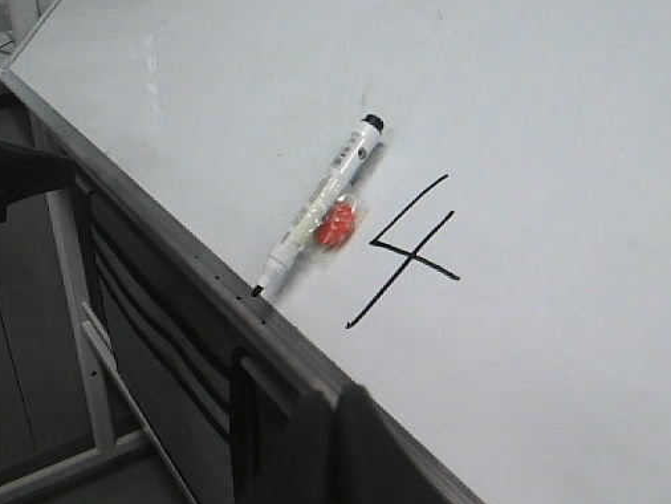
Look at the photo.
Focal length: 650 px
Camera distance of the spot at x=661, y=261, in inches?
I'd say 11.0 inches.
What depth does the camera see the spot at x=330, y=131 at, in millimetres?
Somewhere near 439 millimetres.
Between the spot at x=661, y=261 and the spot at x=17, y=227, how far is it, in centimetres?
approx 99.4 centimetres
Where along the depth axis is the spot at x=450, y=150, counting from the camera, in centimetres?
37.3 centimetres from the camera.
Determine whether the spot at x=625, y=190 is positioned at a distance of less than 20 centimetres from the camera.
No.
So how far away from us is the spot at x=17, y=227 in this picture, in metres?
Close to 1.036 metres.
